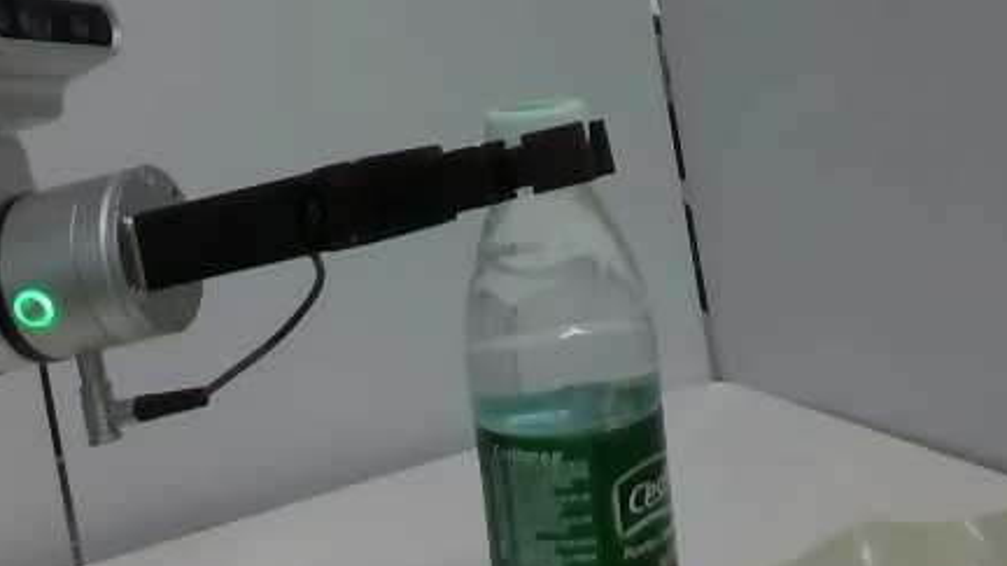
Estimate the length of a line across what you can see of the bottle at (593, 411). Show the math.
Physical size ≈ 5.8 cm
Edge pixels: (475, 424), (658, 405)
Size in the image = sqrt((658 - 475)^2 + (424 - 405)^2) = 184 px
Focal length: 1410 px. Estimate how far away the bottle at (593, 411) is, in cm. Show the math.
Distance = focal length * physical size / size in the image = 1410 * 5.8 / 184 = 44.4 cm
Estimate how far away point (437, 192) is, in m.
0.44
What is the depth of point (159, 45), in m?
0.81
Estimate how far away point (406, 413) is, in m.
0.86
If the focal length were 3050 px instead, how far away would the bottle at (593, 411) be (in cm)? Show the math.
Distance = focal length * physical size / size in the image = 3050 * 5.8 / 184 = 96.1 cm
